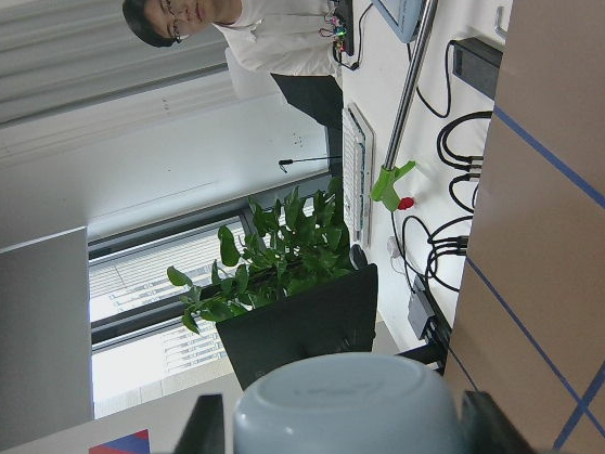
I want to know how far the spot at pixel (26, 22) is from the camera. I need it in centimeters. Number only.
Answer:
293.9
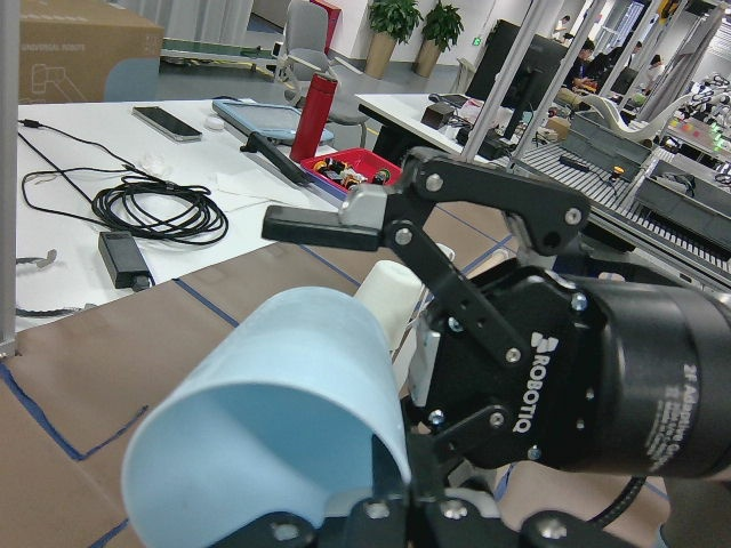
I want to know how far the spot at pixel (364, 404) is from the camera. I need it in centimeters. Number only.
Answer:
13.8
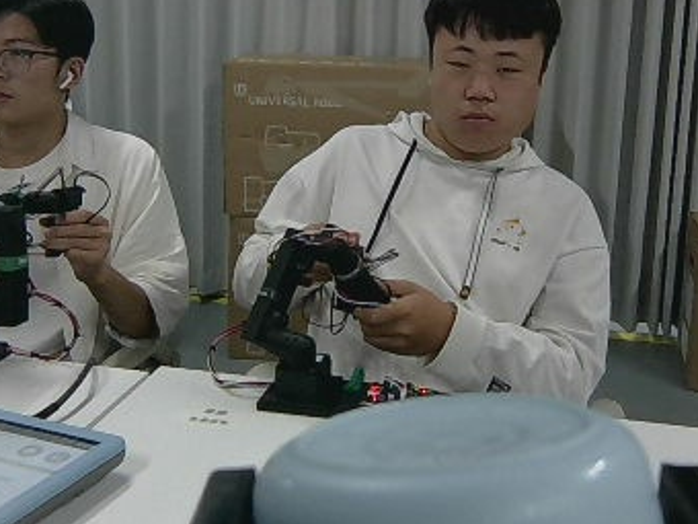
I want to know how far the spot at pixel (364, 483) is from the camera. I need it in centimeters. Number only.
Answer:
12.5
